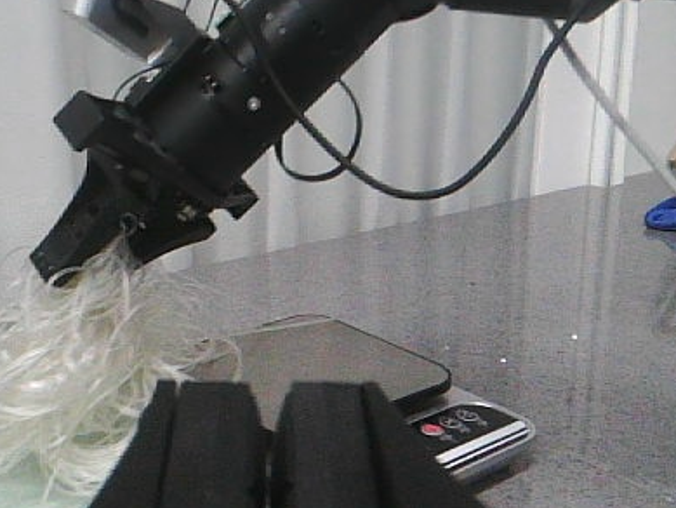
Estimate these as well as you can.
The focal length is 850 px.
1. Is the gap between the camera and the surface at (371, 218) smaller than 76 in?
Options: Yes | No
Yes
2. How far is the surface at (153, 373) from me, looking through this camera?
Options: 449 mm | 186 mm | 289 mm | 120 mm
449 mm
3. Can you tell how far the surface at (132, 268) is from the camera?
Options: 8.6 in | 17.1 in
17.1 in
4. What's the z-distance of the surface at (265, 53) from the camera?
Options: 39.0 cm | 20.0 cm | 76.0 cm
39.0 cm
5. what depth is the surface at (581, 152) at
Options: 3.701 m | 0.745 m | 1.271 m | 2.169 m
1.271 m
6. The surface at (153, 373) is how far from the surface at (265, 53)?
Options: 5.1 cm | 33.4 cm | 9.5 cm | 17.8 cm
17.8 cm
